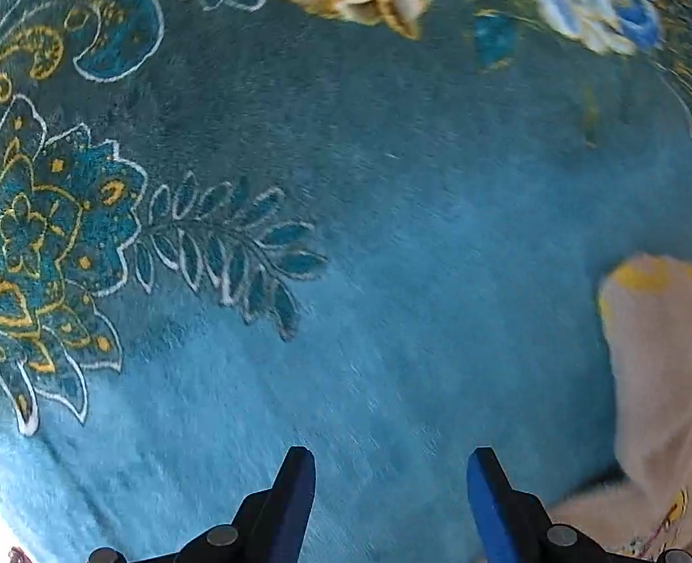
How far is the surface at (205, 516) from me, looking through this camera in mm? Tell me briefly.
Depth: 199 mm.
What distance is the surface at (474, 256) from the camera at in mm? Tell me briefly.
Roughly 223 mm from the viewpoint.
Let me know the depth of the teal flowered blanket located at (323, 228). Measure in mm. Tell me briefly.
About 205 mm.
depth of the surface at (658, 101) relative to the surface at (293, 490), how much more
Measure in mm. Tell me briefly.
by 163 mm
